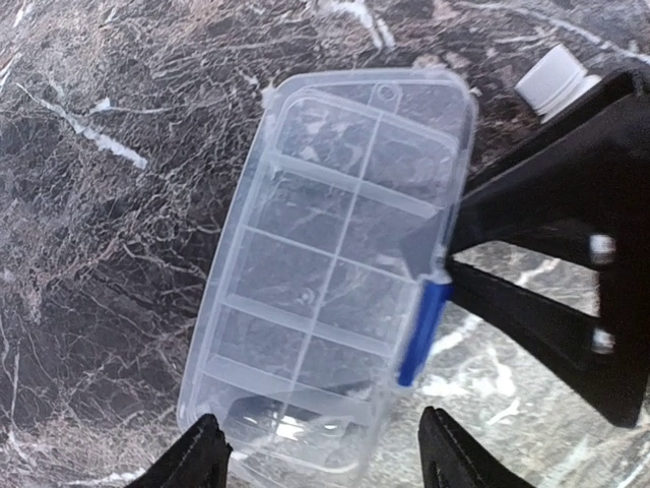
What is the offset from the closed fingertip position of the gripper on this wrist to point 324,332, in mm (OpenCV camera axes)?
(1, -22, 33)

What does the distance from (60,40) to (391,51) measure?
0.17 meters

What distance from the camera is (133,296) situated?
0.417 feet

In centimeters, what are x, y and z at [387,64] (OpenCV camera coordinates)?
(2.9, -7.4, 12.8)

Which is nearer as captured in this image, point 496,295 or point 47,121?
point 496,295

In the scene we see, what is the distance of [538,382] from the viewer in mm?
123

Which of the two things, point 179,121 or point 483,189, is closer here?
point 483,189

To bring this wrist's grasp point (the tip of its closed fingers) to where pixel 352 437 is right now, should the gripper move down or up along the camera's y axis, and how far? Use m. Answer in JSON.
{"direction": "down", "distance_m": 0.022}

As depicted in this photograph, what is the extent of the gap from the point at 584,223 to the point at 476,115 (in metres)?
0.10

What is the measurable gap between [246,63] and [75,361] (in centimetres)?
15.1

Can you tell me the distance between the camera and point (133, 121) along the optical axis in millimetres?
129

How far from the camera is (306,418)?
0.12 metres

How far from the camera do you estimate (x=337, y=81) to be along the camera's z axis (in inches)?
5.04

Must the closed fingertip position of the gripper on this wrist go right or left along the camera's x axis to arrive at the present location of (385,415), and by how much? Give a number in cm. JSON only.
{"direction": "right", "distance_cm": 2.5}

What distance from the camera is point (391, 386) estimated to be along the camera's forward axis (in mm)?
124

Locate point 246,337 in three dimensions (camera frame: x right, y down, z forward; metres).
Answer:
(-0.026, 0.034, 0.126)

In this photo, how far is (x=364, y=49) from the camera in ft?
0.42

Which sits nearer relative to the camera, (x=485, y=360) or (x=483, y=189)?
(x=483, y=189)

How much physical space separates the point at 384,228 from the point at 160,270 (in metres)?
0.09

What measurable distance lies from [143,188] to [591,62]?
22.8 centimetres

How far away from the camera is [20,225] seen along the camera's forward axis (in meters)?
0.13

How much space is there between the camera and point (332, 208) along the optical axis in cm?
12.6

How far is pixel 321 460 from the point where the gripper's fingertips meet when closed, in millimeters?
46

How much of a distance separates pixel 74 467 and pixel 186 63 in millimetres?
205

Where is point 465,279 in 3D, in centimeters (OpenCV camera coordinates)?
(4.1, 0.9, 8.9)
